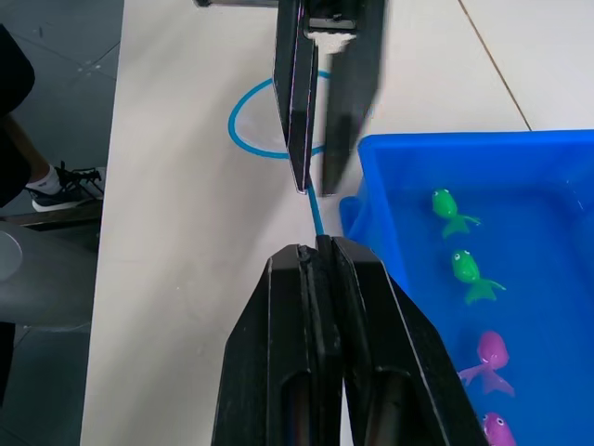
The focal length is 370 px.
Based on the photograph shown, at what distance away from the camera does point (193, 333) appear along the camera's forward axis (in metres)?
0.242

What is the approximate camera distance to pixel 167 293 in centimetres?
25.2

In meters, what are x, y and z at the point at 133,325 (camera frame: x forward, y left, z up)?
(0.242, 0.110, -0.071)

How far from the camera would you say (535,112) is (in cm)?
36.3

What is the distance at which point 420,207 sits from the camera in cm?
27.9

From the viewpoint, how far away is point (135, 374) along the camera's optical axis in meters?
0.229

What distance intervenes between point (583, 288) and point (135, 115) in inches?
14.86

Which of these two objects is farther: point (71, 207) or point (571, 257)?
point (71, 207)

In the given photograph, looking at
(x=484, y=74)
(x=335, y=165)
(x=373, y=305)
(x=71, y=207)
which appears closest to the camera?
(x=373, y=305)

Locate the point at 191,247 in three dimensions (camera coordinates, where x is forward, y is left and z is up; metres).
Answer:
(0.267, 0.078, -0.020)

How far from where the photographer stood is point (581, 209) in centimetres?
27.1

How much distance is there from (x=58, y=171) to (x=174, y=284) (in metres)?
0.839

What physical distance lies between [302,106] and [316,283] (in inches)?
2.76

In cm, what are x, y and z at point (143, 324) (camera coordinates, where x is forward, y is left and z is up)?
(24.3, 10.3, -7.0)

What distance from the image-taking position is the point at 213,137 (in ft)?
1.013

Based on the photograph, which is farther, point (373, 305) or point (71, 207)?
point (71, 207)

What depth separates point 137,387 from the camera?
0.741ft

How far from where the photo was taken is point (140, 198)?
0.913ft

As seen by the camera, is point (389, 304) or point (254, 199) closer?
point (389, 304)

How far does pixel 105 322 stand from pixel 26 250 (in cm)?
18.0

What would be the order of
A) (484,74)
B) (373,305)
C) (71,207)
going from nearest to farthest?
(373,305)
(484,74)
(71,207)

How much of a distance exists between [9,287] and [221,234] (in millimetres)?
229

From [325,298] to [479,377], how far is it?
0.660ft
